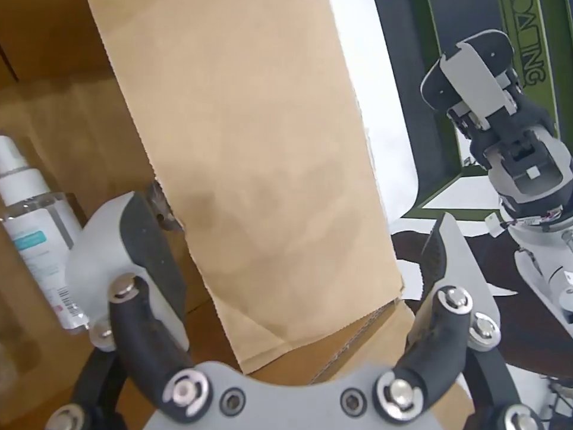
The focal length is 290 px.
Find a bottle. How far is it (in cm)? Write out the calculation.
Location: (41, 224)
Opposite edges: (15, 246), (73, 213)
Size in pixels = √((73 − 15)² + (246 − 213)²) = 67 px
Physical size ≈ 4.1 cm
Distance = focal length × physical size / size in pixels = 290 × 4.1 / 67 = 17.7 cm
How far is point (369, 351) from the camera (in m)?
0.17
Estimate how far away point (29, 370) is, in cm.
19.2
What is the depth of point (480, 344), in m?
0.07
